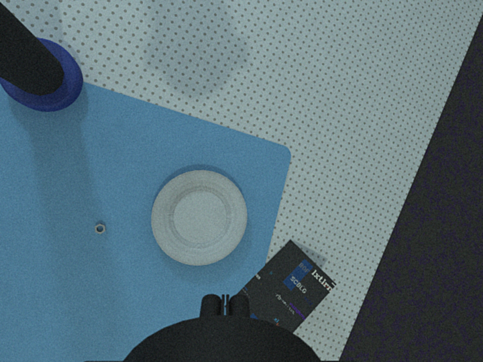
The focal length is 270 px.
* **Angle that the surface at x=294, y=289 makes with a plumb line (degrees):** 60
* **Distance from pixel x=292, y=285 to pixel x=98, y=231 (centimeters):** 29.9
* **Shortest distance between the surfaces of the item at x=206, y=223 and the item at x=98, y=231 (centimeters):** 6.2
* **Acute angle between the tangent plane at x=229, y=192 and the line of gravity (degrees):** 74
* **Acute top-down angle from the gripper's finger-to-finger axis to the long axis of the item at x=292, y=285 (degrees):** 43
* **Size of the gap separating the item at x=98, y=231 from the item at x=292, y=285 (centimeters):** 21.3
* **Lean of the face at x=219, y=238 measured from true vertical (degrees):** 62
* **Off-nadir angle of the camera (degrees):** 15
